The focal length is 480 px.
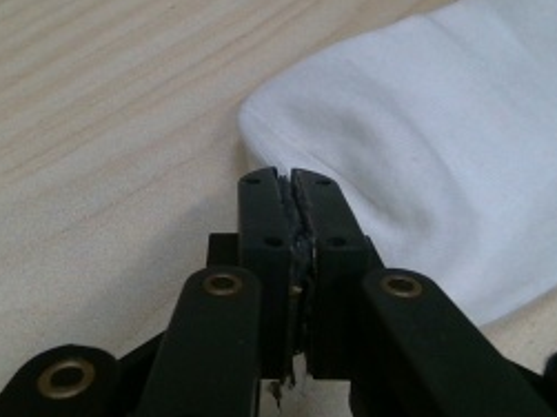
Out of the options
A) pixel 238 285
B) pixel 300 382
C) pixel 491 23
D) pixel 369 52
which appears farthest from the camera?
pixel 491 23

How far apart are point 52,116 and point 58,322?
52mm

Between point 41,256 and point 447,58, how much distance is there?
0.12 meters

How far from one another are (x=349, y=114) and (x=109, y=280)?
0.215 ft

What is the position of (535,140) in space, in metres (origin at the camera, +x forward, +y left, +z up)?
(0.123, -0.063, 0.017)

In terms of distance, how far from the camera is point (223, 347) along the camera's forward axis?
0.06m

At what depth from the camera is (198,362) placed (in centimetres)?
5.6

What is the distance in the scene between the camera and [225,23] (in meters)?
0.14

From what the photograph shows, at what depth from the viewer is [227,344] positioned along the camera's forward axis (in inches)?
2.32

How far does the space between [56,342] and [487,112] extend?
11.5 centimetres

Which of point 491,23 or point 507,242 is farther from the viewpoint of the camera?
point 491,23

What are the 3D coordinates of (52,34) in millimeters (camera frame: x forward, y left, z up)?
(127, 63, 48)

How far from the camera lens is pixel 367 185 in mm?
106

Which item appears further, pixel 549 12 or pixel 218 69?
pixel 549 12

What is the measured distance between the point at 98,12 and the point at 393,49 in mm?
83

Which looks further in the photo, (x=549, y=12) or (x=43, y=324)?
(x=549, y=12)

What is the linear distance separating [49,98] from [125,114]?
2.0cm

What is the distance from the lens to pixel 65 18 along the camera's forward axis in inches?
5.09

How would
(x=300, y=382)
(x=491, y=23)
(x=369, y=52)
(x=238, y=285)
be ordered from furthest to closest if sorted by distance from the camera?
(x=491, y=23), (x=369, y=52), (x=300, y=382), (x=238, y=285)

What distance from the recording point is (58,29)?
0.13m

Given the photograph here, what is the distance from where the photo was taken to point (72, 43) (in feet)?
0.42

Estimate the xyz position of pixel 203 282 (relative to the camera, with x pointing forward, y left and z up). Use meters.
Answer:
(0.070, 0.011, -0.011)

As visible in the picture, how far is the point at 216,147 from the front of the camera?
0.401 feet
